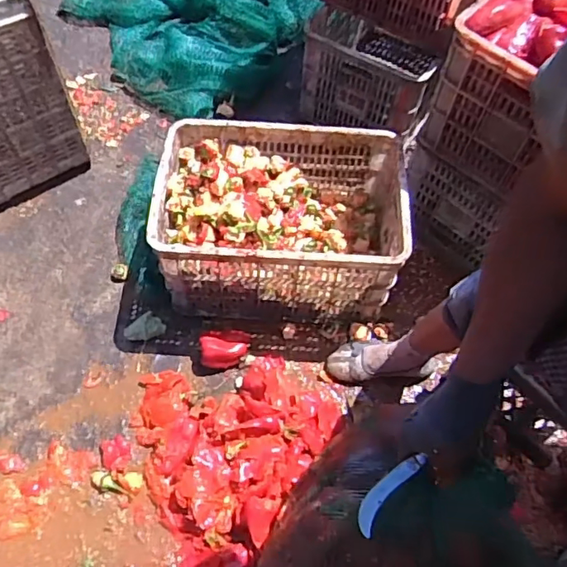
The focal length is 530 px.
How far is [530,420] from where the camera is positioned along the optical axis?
3.935 ft

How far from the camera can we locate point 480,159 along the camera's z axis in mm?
1128

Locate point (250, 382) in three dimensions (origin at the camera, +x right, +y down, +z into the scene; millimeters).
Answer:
(-70, 212, 1145)

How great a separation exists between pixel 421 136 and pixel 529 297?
83.9 cm

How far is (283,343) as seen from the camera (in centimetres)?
126.9

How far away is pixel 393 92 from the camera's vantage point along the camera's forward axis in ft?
4.524

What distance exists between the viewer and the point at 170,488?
1.075 metres

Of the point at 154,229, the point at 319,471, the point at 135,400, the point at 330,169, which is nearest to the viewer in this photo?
the point at 319,471

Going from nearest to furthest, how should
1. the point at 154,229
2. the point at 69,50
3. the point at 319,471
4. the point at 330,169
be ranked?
1. the point at 319,471
2. the point at 154,229
3. the point at 330,169
4. the point at 69,50

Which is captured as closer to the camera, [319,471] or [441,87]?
[319,471]

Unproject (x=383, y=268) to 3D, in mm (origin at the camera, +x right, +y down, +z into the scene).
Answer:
(199, -30, 1054)

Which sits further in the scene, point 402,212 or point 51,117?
point 51,117

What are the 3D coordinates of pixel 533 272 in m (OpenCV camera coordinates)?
(0.212, -0.009, 0.453)

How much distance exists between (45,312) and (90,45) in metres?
0.954

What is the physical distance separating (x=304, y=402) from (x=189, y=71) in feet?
3.355

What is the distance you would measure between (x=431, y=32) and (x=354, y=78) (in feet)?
0.711

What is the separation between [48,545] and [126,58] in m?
1.363

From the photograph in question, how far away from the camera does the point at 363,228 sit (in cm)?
134.4

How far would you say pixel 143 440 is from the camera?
112.9 centimetres

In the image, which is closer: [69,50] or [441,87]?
[441,87]

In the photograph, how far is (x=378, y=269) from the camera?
106.4cm

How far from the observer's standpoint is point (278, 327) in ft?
4.206

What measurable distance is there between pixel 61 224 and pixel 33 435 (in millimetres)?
562
